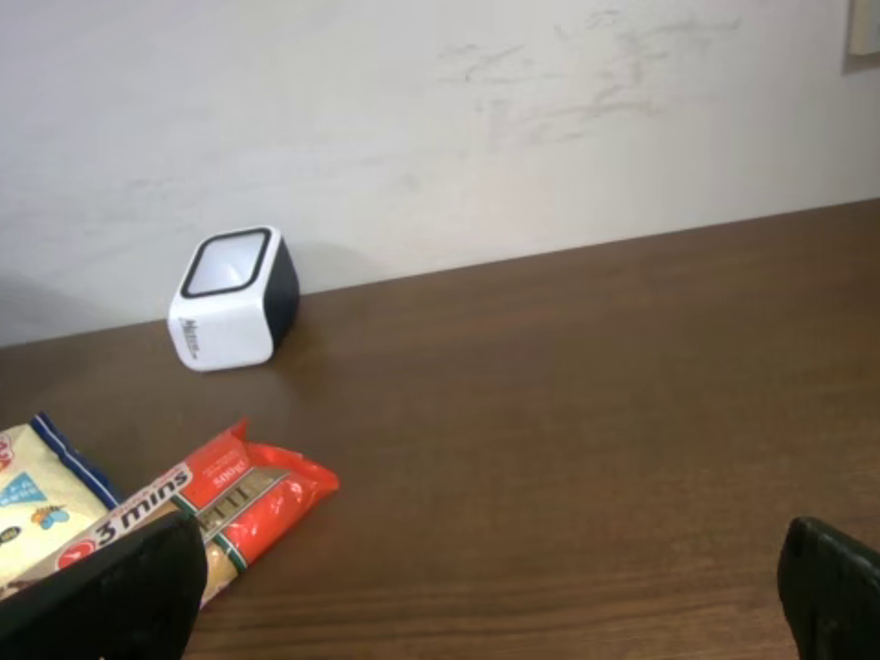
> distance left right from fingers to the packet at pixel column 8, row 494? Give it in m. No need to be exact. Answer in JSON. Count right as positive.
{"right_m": -0.30}
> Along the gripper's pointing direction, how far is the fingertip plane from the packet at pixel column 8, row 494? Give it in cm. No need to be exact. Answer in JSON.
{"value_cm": 22}
